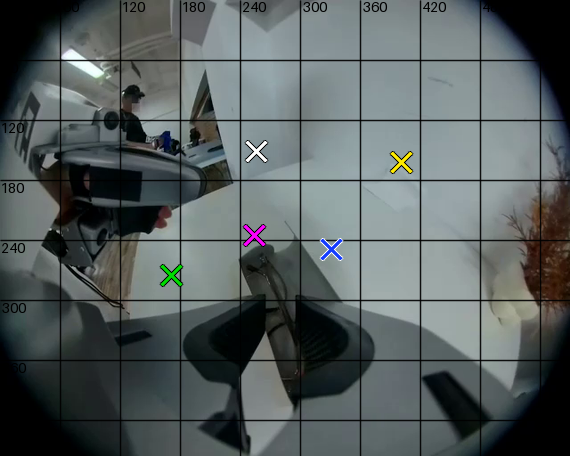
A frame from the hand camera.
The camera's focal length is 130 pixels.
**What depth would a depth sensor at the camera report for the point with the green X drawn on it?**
About 7in

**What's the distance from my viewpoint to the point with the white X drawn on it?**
About 22in

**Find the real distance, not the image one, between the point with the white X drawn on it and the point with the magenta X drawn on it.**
About 20in

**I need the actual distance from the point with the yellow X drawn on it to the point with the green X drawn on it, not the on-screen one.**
About 20in

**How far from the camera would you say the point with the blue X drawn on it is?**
About 8in

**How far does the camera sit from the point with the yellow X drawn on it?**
About 9in

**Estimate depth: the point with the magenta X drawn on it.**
About 9in

